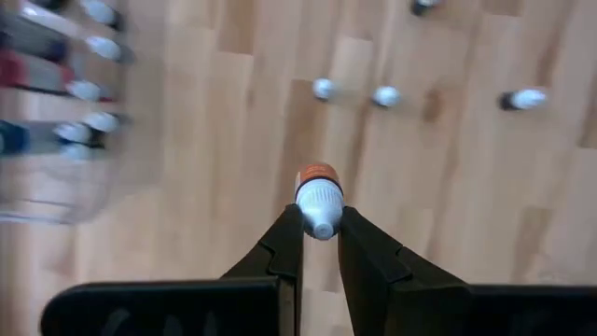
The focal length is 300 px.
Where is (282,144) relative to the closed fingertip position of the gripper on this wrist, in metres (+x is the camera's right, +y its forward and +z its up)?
(-0.030, 0.217, 0.048)

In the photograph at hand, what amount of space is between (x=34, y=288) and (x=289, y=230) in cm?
43.6

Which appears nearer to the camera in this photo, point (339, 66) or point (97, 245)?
point (339, 66)

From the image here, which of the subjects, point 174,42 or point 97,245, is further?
point 97,245

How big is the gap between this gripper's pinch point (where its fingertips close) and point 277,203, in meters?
0.23

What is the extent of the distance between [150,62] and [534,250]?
1.536 feet

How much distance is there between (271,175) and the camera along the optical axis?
1.088 ft

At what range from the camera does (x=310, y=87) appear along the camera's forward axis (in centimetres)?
31.9

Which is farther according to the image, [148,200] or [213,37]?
[148,200]

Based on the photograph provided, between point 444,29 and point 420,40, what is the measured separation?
0.03 metres

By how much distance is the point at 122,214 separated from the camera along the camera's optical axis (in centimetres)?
34.2

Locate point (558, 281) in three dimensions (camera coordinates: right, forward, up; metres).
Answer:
(0.290, 0.337, -0.125)

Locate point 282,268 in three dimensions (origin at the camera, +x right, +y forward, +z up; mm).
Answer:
(-4, 63, -20)

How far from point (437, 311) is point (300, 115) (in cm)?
28.9

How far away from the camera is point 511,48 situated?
30.7 cm

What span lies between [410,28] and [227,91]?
0.20 meters

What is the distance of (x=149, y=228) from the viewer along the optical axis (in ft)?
1.13

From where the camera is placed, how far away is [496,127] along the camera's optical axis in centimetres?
31.8

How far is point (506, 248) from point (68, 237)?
19.70 inches

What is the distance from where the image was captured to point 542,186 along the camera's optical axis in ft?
1.06

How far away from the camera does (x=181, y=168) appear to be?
33.3 cm

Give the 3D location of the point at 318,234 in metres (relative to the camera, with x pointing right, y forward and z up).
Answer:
(0.006, 0.098, -0.021)

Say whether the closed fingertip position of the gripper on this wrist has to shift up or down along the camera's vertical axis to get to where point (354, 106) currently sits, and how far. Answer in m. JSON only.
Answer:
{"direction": "up", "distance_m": 0.087}

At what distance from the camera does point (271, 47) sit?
0.31 m

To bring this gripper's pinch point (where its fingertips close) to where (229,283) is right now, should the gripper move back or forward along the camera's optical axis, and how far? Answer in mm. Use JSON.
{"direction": "back", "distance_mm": 74}
